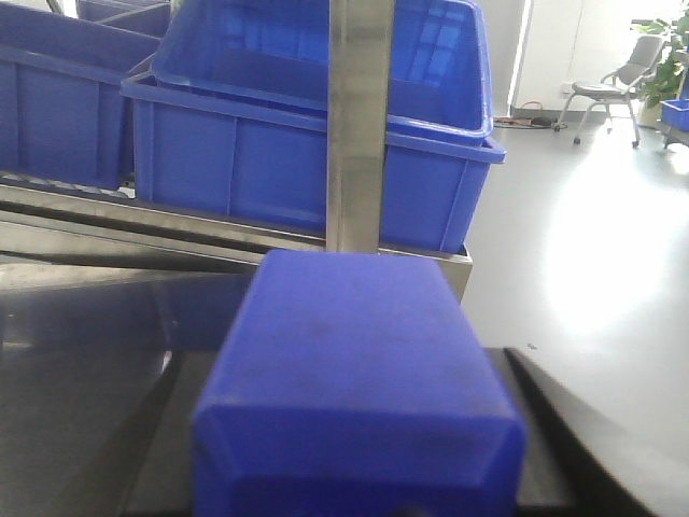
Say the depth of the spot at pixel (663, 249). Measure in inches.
93.7 inches

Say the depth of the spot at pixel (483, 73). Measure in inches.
28.4 inches

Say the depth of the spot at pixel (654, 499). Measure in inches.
2.5 inches

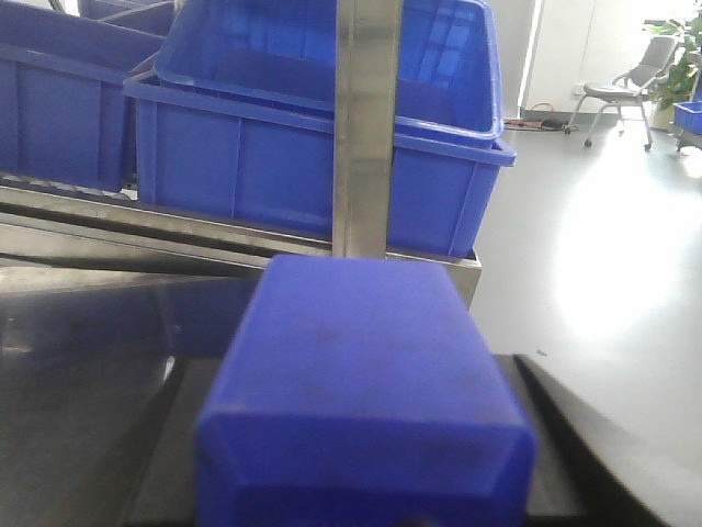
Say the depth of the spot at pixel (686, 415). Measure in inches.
58.0 inches

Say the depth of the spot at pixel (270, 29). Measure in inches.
35.0 inches

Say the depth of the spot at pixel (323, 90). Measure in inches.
35.5 inches

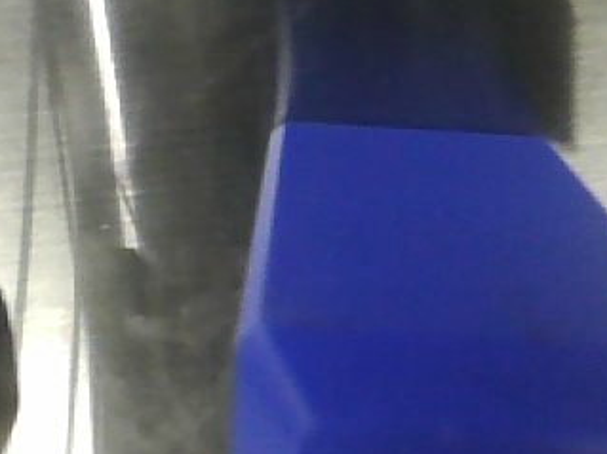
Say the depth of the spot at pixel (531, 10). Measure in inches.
5.5 inches

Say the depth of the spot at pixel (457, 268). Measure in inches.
3.9 inches

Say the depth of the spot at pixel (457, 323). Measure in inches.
3.4 inches

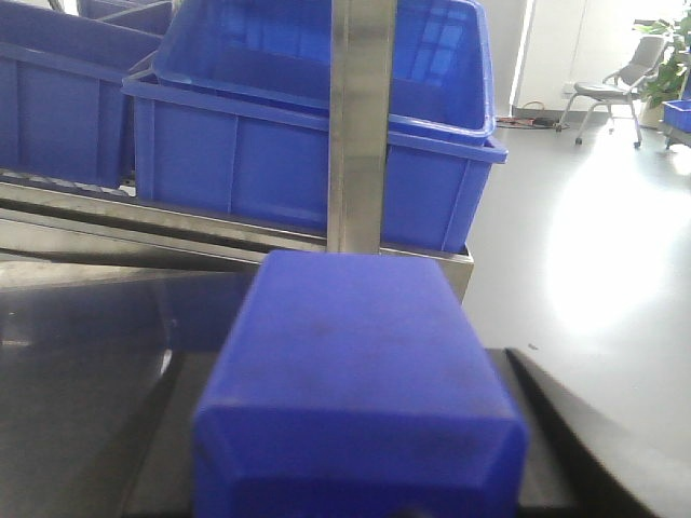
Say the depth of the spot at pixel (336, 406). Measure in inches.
2.8 inches

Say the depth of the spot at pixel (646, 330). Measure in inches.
71.7 inches

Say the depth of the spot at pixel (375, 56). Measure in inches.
21.2 inches

